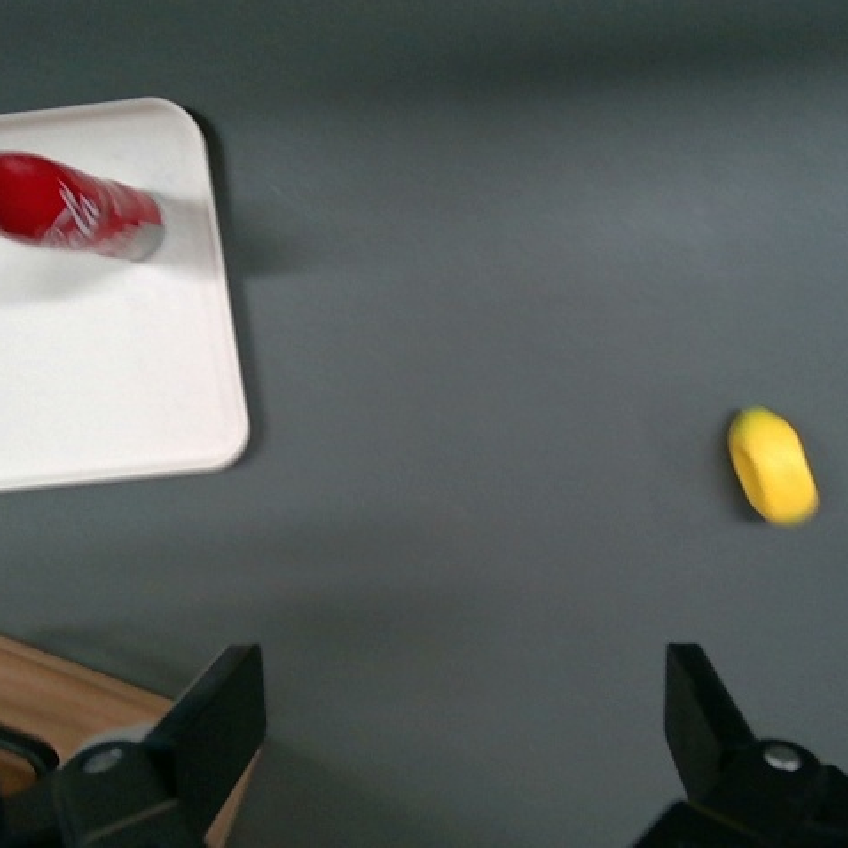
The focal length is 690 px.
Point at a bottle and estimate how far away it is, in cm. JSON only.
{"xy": [47, 201], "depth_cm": 35.2}
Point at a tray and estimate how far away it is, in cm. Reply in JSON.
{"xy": [84, 369], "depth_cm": 50.8}
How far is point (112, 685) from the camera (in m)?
0.519
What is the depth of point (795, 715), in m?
0.547
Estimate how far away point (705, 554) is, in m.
0.530
